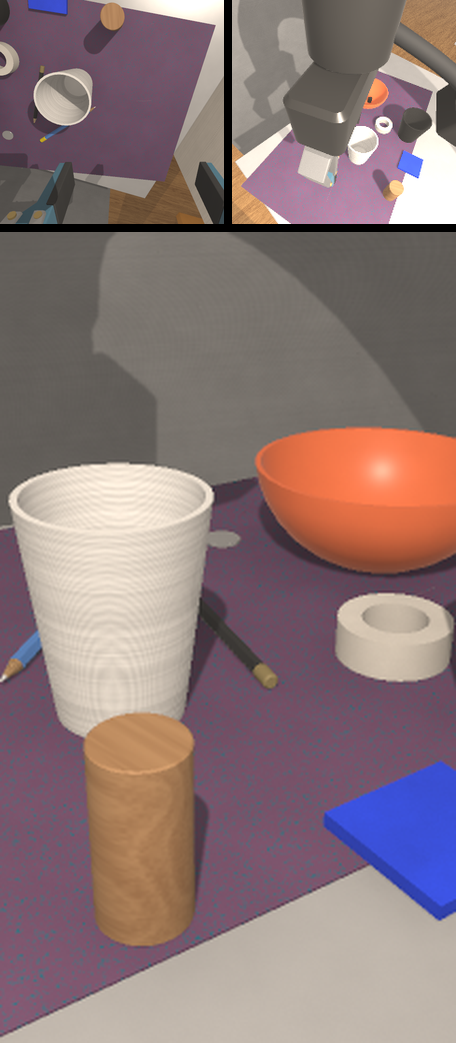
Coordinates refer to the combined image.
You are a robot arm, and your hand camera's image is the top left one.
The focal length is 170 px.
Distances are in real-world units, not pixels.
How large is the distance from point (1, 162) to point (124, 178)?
0.292 meters

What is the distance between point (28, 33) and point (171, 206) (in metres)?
1.858

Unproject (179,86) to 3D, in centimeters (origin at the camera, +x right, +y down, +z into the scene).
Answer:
(13.5, -5.1, 33.5)

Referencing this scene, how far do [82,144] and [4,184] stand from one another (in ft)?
1.720

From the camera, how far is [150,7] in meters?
0.286

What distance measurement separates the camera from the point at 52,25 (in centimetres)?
30.4

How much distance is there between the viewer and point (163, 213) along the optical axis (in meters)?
1.698

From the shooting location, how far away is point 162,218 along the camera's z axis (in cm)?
173.1

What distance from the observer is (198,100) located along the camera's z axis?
1.136 feet

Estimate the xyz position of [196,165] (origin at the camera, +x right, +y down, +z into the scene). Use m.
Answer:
(0.296, 0.188, 0.587)

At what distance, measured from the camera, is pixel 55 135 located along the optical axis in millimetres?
393

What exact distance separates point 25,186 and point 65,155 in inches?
18.11

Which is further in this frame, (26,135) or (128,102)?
(26,135)

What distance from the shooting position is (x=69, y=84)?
340mm

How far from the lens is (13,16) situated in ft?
0.992
